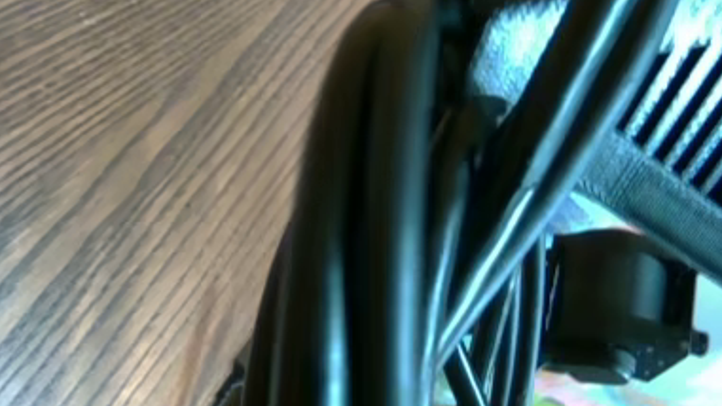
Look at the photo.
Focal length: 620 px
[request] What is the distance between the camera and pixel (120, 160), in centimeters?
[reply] 19
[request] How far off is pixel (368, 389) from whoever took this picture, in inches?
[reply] 2
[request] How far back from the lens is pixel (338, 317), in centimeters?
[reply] 6
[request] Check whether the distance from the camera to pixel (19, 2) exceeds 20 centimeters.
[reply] no
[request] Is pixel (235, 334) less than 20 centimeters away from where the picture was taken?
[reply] no
